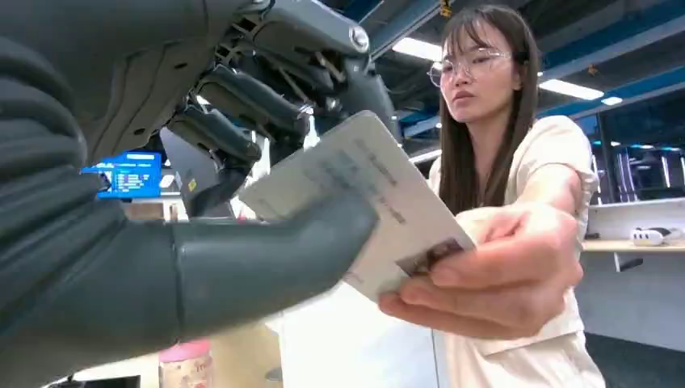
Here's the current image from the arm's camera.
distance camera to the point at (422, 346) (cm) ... 41.0
